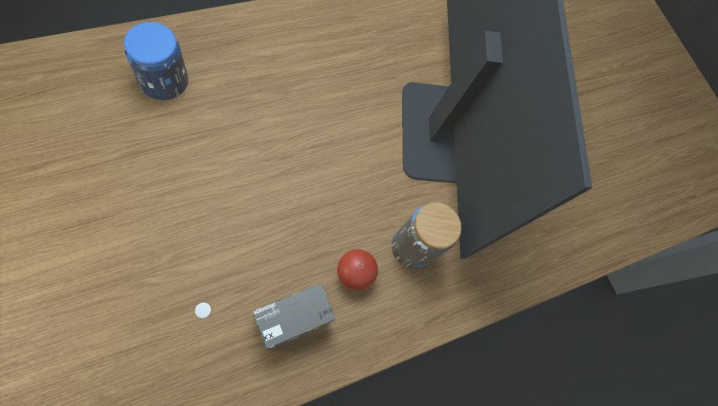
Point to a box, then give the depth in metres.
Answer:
[294, 316], 0.731 metres

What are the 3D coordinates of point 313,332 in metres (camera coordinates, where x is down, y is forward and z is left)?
(0.220, 0.802, 0.077)

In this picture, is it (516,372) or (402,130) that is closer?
(402,130)

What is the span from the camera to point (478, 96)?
0.793m

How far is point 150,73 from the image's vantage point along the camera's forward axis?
804mm

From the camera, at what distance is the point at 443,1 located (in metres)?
1.096

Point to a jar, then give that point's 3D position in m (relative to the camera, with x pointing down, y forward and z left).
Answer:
(156, 60), at (-0.237, 0.785, 0.336)

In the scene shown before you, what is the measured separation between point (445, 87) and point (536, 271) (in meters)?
0.421

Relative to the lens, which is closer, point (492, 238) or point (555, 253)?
point (492, 238)

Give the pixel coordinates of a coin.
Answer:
(202, 310)

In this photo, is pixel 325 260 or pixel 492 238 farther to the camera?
pixel 325 260

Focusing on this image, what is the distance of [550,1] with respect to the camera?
1.941 feet

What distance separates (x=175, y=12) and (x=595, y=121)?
1765 millimetres

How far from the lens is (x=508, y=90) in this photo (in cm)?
68.7

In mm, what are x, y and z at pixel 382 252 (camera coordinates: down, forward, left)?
(91, 871, -43)

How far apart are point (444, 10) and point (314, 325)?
0.773 m

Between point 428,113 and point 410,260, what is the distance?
0.328 meters

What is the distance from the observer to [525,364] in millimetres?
1809

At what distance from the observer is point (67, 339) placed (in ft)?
2.404

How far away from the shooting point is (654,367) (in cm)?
190.1
